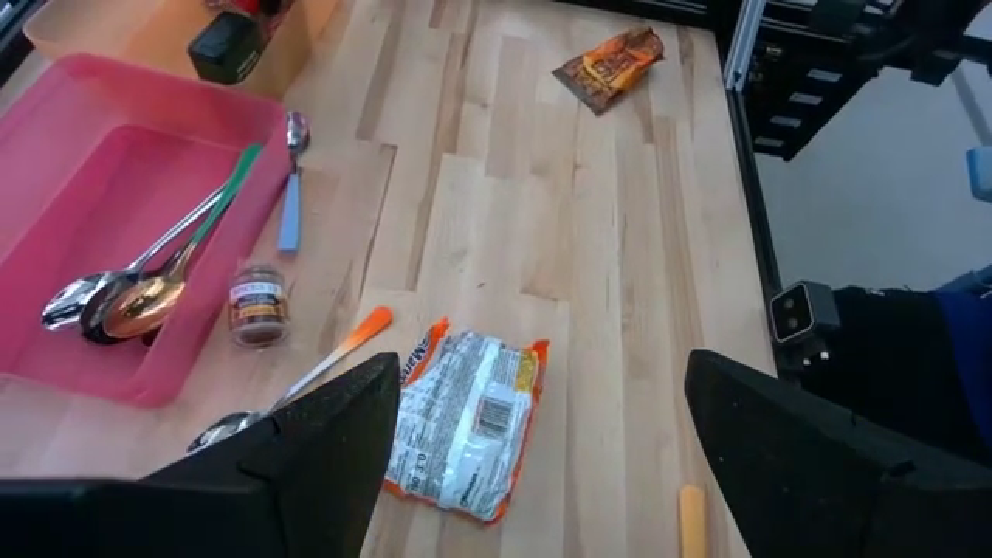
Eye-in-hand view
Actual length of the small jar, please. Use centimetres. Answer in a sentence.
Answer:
The length of the small jar is about 6.0 cm.
